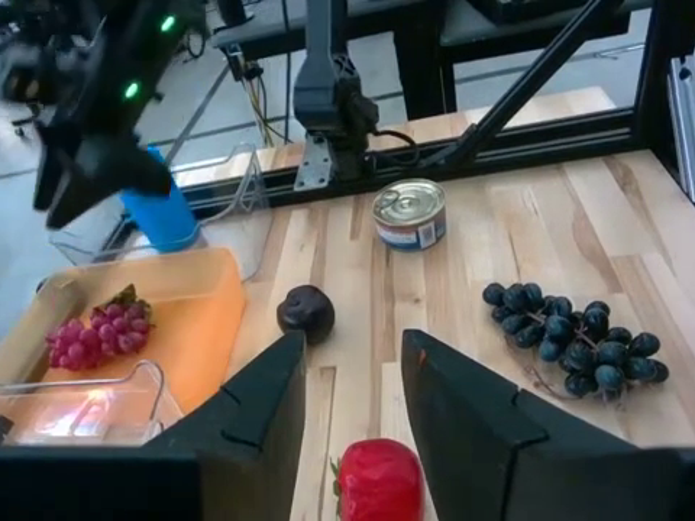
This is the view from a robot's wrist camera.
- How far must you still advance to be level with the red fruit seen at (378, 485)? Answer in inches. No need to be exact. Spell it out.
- five inches
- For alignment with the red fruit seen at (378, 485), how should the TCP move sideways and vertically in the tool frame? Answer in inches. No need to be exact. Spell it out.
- right by one inch and down by seven inches
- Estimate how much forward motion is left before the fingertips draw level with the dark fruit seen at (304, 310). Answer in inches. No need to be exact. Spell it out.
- twelve inches
